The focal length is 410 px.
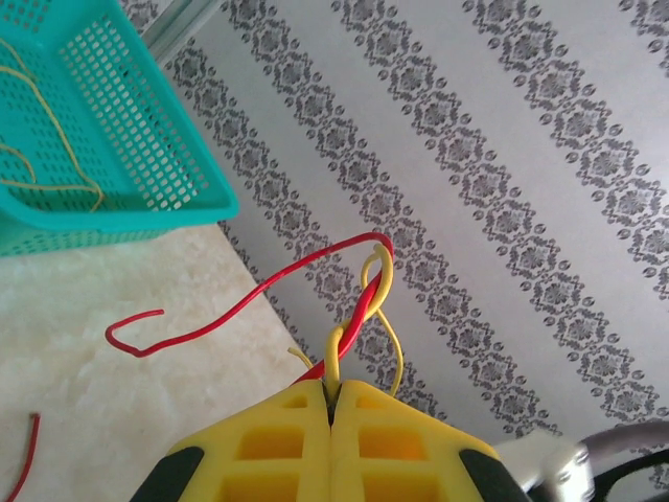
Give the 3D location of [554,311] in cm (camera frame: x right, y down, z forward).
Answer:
(31.5, 7.9, 56.7)

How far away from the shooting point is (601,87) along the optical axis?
0.502 metres

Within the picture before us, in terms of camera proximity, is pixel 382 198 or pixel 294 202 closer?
pixel 382 198

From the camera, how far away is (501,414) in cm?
61.4

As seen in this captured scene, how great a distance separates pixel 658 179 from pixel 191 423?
60.4cm

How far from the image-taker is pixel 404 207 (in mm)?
603

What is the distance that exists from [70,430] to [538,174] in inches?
22.74

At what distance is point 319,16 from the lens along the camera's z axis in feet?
1.929

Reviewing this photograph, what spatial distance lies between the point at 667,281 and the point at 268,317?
0.526 metres

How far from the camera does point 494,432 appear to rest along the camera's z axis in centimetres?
62.2

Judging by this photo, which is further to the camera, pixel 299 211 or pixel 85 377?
pixel 299 211

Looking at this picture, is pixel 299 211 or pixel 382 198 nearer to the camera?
pixel 382 198

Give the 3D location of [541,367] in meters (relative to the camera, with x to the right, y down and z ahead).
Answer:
(0.308, 0.162, 0.585)

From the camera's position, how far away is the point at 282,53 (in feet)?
2.016

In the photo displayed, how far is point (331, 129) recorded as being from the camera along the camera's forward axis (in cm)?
61.4

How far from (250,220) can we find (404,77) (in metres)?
0.320

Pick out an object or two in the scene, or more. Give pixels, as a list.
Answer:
- yellow cable (386, 279)
- red cable (309, 257)

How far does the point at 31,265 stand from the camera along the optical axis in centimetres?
34.2
